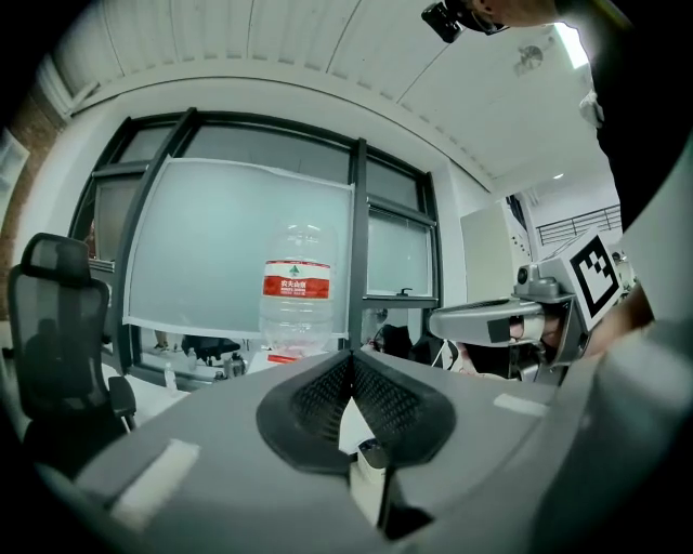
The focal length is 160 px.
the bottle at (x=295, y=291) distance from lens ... 41.3 cm.
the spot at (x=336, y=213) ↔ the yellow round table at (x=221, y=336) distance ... No yellow round table in this image.
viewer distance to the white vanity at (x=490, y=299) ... No white vanity in this image.
